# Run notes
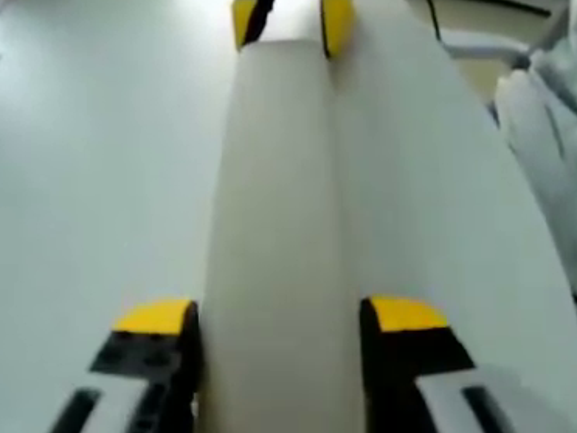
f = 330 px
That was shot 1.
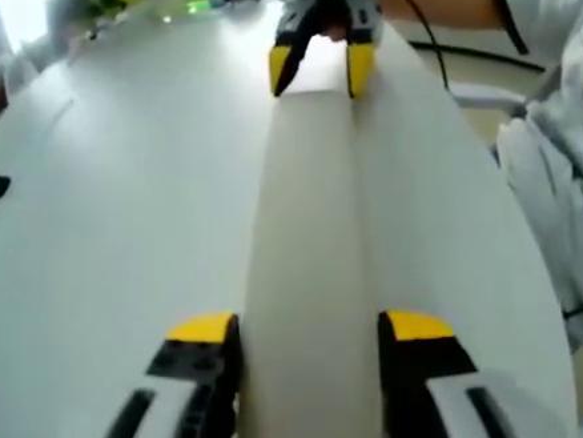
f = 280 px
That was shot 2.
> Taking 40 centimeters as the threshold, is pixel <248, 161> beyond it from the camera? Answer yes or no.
No
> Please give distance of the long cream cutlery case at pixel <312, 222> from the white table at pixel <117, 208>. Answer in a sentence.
That's roughly 16.4 centimeters.
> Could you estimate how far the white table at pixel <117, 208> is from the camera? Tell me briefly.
About 19.4 centimeters.
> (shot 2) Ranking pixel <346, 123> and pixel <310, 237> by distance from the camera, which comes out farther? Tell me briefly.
Farther: pixel <346, 123>
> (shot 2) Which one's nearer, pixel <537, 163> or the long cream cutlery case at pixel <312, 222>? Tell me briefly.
Going with the long cream cutlery case at pixel <312, 222>.
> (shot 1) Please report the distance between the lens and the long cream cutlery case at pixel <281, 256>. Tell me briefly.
Estimated at 11.6 centimeters.
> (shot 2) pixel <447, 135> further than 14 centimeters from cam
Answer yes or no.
Yes
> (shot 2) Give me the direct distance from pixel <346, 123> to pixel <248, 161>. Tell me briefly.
8.0 centimeters or so.
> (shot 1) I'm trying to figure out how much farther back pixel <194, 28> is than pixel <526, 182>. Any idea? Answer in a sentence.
Pixel <194, 28> is farther by 9.9 centimeters.
